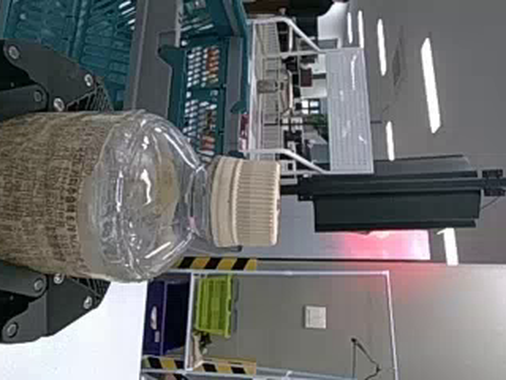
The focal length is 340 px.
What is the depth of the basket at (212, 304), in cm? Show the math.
True size: about 30.2 cm
Edges: (213, 277), (213, 333)
Size in pixels = 333 - 277 = 56 px
Distance from the camera = focal length * true size / size in pixels = 340 * 30.2 / 56 = 183.4 cm
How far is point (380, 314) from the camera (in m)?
2.06
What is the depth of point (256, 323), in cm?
220.1
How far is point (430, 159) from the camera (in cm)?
161.9
